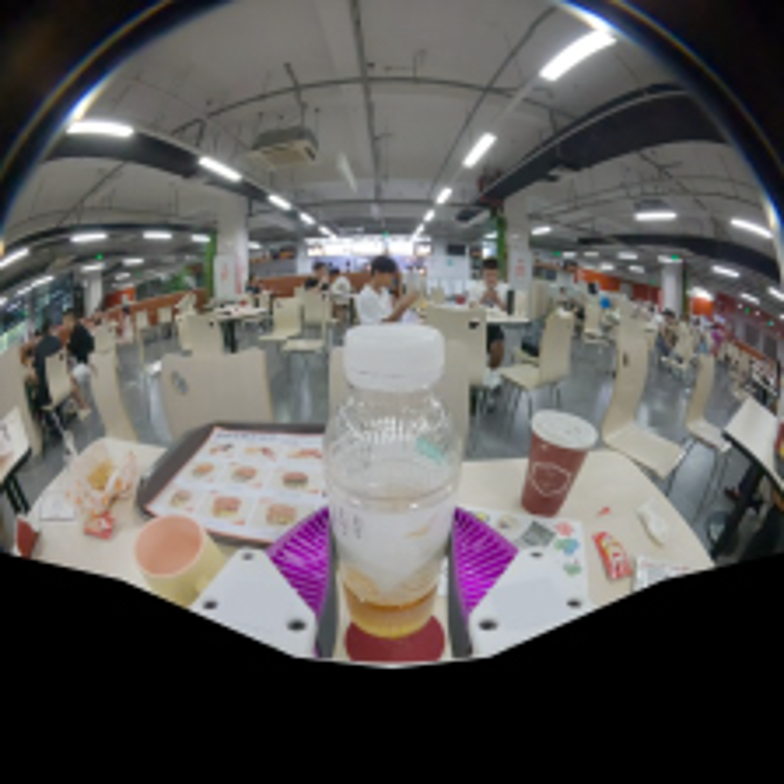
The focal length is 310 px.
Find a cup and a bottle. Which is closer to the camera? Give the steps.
Cup: pixel (558, 442), depth ≈ 30.3 cm
Bottle: pixel (393, 453), depth ≈ 9.6 cm
Comparison: 9.6 < 30.3
Answer: bottle
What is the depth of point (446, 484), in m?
0.10
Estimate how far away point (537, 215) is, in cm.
601.5
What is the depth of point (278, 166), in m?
3.43
